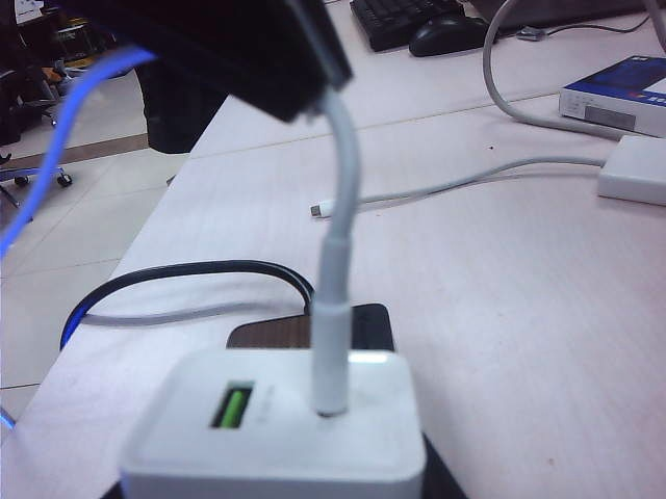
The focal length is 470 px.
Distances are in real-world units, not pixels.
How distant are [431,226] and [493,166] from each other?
0.084m

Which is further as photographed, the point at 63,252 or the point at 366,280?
the point at 63,252

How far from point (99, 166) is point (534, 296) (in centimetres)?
323.4

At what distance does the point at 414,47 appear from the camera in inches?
24.52

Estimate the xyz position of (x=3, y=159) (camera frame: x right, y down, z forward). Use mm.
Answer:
(-1882, -496, 2659)

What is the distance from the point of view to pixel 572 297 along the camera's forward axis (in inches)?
8.99

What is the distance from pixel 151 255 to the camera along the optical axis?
1.123 feet

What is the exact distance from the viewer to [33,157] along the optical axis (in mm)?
3311

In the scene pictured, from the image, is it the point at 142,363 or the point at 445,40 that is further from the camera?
the point at 445,40

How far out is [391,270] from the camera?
0.896 feet

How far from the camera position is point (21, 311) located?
1.785m

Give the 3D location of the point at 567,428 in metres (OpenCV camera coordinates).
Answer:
(0.085, 0.067, 0.177)

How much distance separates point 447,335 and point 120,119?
410.9 centimetres

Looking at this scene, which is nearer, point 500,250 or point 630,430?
point 630,430

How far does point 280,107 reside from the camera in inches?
3.15

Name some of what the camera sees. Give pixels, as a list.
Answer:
- thin white cable (335,238)

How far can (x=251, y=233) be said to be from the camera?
34.1 centimetres

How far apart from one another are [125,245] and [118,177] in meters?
0.898
